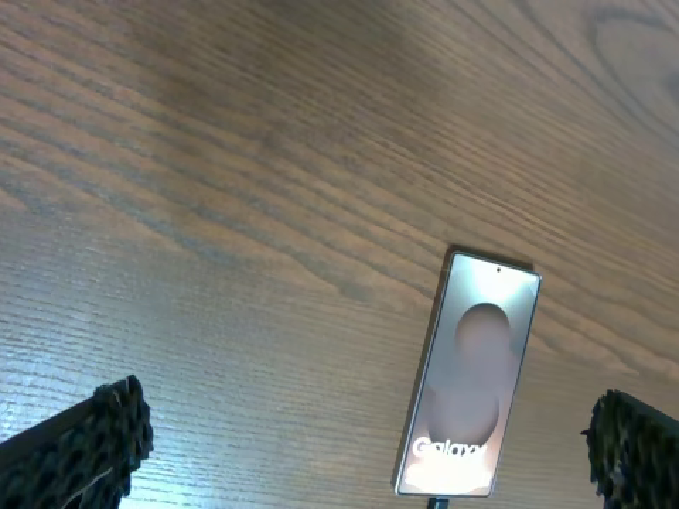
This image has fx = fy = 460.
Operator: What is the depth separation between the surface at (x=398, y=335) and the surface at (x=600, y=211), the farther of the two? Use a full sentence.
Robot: The depth gap between the surface at (x=398, y=335) and the farther surface at (x=600, y=211) is 5.5 centimeters.
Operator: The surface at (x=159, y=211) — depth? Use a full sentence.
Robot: The distance between the lens and the surface at (x=159, y=211) is 23.9 centimeters.
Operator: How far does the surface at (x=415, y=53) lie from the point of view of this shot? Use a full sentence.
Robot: The range from the camera to the surface at (x=415, y=53) is 28.2 centimeters.
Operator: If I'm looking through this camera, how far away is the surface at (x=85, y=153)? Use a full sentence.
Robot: As far as I can tell, the surface at (x=85, y=153) is 22.6 centimeters from the camera.
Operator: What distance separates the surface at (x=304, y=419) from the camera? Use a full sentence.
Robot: The surface at (x=304, y=419) has a depth from the camera of 27.3 centimeters.
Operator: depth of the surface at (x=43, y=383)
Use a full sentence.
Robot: The z-distance from the camera to the surface at (x=43, y=383) is 22.6 centimeters.
